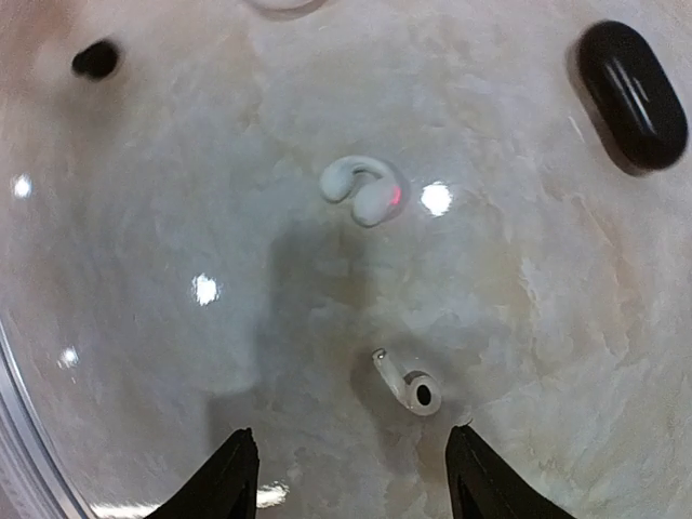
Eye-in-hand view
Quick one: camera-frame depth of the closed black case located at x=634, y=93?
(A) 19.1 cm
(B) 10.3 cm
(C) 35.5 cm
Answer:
B
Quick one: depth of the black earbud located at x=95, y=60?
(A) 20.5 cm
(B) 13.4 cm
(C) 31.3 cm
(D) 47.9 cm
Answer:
B
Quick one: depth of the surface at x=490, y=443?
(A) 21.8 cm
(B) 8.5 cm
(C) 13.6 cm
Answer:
C
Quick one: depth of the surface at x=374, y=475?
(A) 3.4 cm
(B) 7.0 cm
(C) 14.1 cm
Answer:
C
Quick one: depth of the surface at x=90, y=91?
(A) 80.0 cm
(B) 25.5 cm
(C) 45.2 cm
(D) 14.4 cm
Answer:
D
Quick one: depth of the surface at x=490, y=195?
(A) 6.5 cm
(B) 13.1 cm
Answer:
B
